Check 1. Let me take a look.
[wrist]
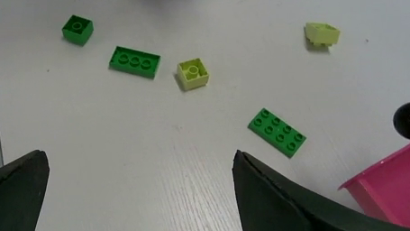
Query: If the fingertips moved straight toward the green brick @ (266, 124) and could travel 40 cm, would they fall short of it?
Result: No.
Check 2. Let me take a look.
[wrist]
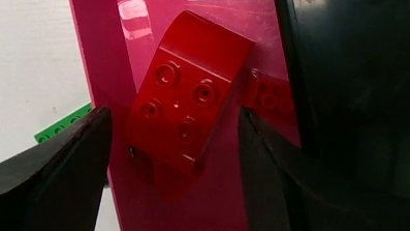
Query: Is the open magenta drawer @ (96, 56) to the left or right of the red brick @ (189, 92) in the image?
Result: Left.
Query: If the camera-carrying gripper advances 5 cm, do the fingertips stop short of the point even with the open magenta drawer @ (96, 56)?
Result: No.
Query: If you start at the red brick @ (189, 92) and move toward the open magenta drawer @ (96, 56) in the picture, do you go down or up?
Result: Up.
